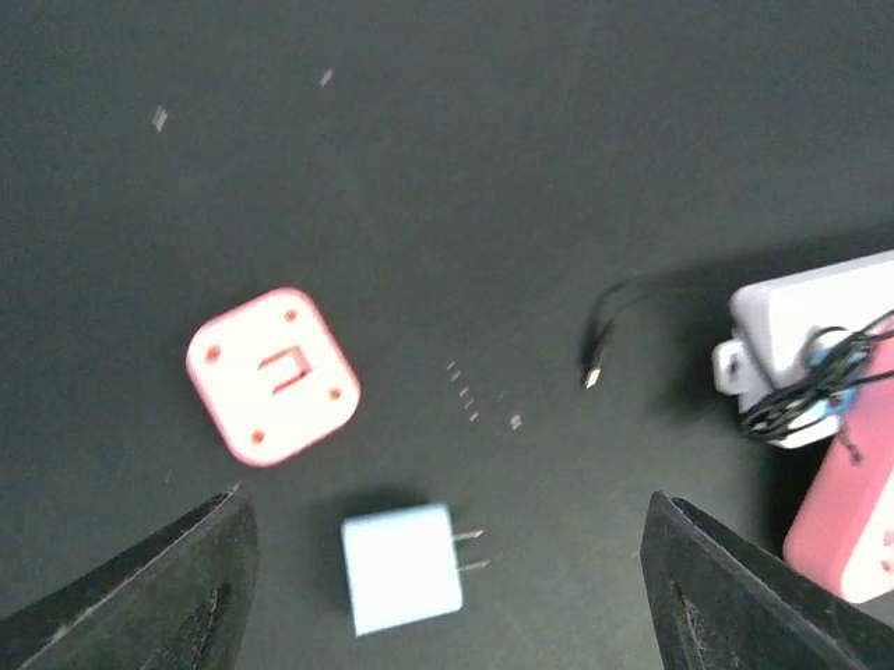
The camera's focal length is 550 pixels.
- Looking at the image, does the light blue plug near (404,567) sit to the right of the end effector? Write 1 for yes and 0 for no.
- 0
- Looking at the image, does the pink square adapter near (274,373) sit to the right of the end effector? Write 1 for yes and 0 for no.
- 0
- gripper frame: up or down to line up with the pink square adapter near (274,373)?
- down
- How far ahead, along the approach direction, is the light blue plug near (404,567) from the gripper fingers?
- 8.1 centimeters
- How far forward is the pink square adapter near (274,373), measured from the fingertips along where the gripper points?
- 13.0 centimeters
